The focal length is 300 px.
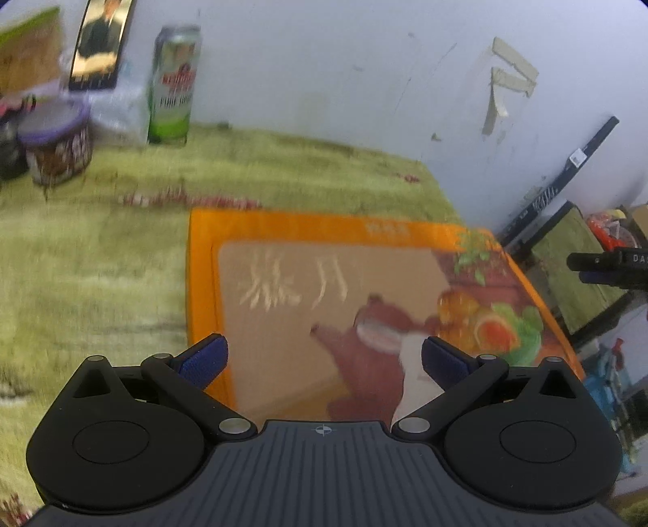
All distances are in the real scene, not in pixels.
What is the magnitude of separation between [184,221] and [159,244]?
0.134 feet

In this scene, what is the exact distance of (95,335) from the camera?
19.3 cm

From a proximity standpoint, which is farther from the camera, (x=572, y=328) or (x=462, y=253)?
(x=572, y=328)

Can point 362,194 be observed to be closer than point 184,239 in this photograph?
No

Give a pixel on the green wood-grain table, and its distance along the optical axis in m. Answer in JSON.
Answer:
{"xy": [89, 268], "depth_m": 0.224}

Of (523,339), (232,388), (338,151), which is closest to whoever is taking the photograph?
(232,388)

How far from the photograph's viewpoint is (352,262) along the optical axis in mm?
259

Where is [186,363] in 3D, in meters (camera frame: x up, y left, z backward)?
(-0.036, 0.051, -0.100)

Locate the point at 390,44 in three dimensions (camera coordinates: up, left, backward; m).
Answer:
(0.348, -0.104, -0.378)

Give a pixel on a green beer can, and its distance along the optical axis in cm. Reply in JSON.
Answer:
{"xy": [174, 85], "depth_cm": 30.4}

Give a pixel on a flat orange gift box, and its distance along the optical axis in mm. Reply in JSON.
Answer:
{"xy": [324, 292], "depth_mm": 229}

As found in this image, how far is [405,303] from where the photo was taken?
255mm

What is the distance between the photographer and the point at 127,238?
25.8 cm

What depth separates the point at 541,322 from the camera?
302 mm

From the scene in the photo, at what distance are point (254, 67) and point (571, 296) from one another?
0.87 meters

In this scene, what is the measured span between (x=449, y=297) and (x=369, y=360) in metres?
0.12

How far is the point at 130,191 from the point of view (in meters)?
0.29

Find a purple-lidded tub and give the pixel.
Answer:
(57,146)

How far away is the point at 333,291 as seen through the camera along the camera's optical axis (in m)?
0.23

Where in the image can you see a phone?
(101, 43)

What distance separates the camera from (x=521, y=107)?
0.51 metres

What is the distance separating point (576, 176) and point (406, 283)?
0.87 metres
